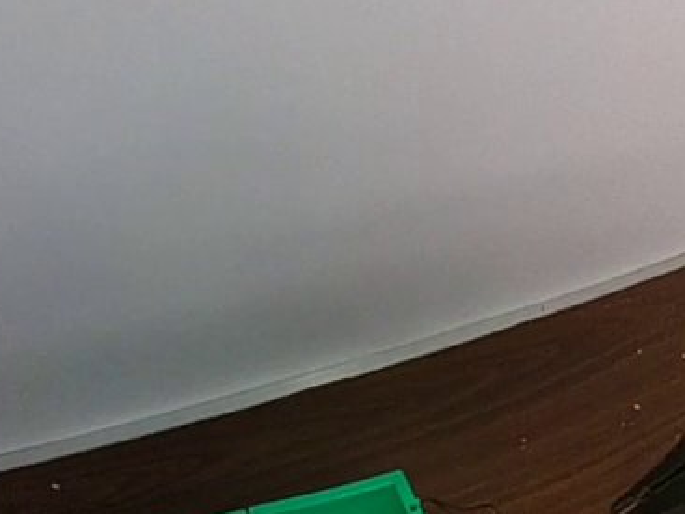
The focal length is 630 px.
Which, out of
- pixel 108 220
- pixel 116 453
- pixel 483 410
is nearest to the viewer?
pixel 108 220

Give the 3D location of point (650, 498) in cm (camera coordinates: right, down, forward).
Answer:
(13.3, 10.3, 23.4)

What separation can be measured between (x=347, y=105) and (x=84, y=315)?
29.2 cm

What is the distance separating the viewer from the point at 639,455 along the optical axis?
1.782 feet

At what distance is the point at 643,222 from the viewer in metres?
0.75

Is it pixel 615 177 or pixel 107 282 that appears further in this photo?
pixel 615 177

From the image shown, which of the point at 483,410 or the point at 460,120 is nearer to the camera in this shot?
the point at 460,120

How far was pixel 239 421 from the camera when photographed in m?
0.59

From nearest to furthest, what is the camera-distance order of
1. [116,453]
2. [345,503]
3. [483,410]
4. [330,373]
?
[345,503] → [116,453] → [483,410] → [330,373]

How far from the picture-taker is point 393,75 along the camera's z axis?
508mm

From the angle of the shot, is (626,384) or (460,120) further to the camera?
(626,384)

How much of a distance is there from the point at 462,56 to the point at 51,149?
0.35 m

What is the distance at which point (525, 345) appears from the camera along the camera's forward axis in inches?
26.47

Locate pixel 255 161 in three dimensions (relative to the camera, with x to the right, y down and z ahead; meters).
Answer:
(-0.071, -0.078, 0.506)

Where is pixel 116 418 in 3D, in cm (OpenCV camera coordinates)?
(-23.2, 16.4, 60.0)

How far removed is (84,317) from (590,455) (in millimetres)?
488

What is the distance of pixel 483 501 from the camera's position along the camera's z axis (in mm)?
515

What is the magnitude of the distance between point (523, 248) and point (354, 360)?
22.9cm

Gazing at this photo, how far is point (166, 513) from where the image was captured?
19.95 inches

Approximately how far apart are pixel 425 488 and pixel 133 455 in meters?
0.28

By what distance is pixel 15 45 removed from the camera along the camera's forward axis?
37.9 cm

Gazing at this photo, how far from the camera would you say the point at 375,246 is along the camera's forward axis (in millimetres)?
604

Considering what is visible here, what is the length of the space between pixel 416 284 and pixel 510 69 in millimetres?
240
